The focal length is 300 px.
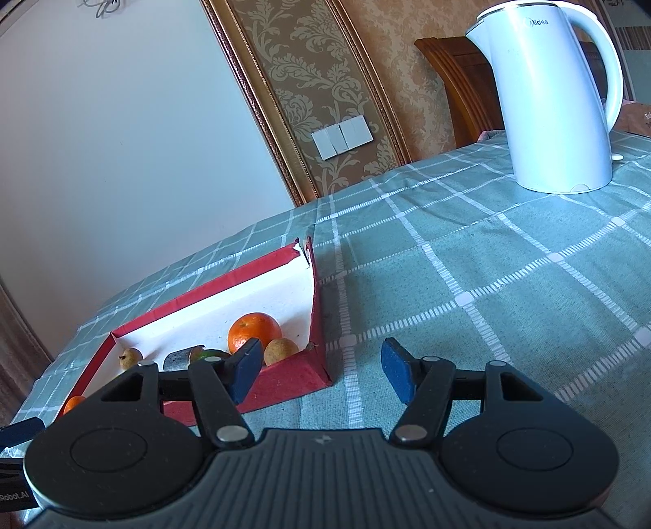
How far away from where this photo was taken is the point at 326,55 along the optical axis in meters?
0.760

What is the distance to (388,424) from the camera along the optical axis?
147 mm

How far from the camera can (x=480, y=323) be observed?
7.02 inches

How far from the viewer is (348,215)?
1.558 ft

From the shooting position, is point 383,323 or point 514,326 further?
point 383,323

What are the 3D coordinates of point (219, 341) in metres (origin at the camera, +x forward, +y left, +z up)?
(0.294, 0.105, -0.071)

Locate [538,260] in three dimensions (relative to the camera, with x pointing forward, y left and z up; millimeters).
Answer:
(198, -172, 9)

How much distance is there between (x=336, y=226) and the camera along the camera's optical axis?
0.449 meters

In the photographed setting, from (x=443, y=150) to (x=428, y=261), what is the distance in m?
0.919

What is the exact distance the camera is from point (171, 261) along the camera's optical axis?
92.0 centimetres

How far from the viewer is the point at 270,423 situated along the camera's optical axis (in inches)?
7.02

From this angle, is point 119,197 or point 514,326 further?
point 119,197

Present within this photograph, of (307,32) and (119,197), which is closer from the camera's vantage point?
(307,32)

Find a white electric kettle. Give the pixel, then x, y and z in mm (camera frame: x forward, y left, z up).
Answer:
(557, 101), at (216, -254, 184)

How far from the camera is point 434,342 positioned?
0.185 metres

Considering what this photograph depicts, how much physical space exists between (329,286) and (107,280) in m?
0.969

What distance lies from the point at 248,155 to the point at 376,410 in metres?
0.850

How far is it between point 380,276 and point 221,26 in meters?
0.884
